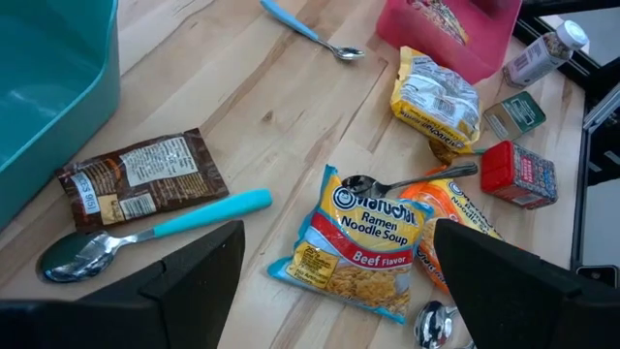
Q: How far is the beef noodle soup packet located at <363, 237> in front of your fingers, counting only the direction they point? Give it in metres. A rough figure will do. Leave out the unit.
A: 0.15
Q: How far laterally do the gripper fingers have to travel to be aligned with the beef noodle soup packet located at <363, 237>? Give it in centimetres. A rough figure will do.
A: right 3
